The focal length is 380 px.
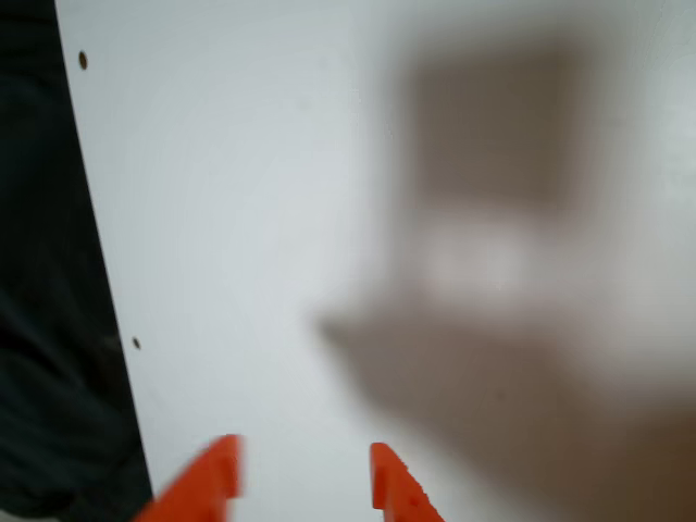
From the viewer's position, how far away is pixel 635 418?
8.2 cm

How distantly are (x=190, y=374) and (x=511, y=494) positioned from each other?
0.497ft

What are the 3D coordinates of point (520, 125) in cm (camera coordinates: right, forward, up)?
(3.5, 7.6, 2.8)

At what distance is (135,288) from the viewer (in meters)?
0.203

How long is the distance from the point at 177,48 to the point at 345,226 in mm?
82

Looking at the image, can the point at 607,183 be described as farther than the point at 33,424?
No

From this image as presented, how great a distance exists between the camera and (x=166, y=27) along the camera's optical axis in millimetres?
123

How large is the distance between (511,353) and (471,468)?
41 millimetres

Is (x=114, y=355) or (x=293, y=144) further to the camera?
(x=114, y=355)

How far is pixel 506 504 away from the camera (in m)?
0.107

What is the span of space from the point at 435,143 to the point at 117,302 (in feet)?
0.711

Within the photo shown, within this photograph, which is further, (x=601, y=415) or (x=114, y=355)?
(x=114, y=355)

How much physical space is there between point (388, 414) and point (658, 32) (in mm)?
111

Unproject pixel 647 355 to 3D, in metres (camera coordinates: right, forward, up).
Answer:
(0.062, 0.077, -0.018)

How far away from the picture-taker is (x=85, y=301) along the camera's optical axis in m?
0.343

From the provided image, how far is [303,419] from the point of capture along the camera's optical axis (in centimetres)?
14.6

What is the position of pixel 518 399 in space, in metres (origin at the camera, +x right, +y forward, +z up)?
(0.043, 0.094, -0.033)

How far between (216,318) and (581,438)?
5.22 inches

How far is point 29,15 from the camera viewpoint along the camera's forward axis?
24.1cm

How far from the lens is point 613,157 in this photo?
70 millimetres

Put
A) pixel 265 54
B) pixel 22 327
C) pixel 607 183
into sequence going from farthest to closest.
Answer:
pixel 22 327 → pixel 265 54 → pixel 607 183

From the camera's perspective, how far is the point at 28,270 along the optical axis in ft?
1.061

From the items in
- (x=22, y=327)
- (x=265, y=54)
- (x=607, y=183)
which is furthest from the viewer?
(x=22, y=327)
